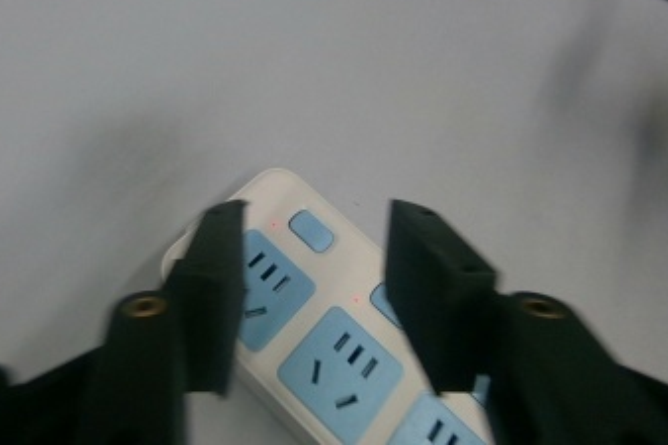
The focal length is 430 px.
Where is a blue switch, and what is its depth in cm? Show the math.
Pixel: (309, 228)
Edge pixels: (295, 214), (327, 246)
Apparent size = sqrt((327 - 295)^2 + (246 - 214)^2) = 45 px
Physical size ≈ 1.8 cm
Depth = focal length * physical size / apparent size = 430 * 1.8 / 45 = 17.2 cm
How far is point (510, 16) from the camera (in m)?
0.316
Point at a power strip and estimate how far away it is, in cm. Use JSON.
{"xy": [329, 364], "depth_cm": 14.8}
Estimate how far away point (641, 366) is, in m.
0.204
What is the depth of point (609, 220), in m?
0.243
